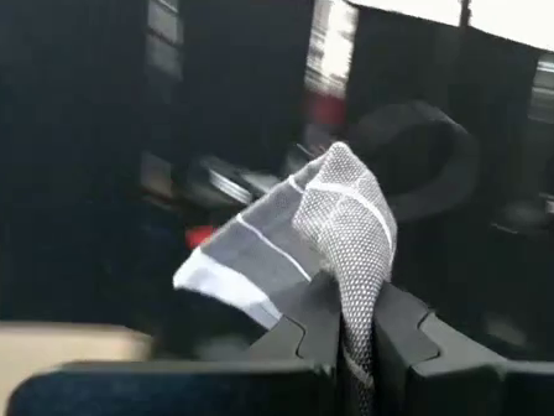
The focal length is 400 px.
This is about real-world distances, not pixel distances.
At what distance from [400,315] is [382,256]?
17mm

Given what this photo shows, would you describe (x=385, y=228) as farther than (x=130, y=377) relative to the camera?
Yes

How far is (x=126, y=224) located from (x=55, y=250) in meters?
0.128

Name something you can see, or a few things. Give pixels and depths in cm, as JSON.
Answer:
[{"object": "fabric", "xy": [334, 234], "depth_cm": 9.1}]

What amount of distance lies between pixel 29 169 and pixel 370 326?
72.1 centimetres

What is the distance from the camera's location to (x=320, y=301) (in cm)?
7.8

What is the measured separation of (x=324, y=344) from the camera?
0.202ft

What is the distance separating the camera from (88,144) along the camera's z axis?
65.2 centimetres

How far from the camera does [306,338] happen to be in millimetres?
64

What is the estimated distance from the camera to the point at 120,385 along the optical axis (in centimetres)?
3.5

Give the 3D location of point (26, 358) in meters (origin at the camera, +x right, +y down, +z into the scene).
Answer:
(-0.362, 0.219, 0.609)

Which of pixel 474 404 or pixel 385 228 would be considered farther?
pixel 385 228

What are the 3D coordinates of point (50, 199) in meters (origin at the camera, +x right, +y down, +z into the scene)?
(-0.360, -0.012, 0.669)

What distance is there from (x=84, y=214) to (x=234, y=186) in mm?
247

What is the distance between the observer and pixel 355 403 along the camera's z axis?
0.250ft

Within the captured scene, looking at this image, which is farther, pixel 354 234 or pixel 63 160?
pixel 63 160

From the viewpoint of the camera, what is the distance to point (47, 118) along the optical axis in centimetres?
65.2

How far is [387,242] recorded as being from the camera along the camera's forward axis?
9.0 centimetres
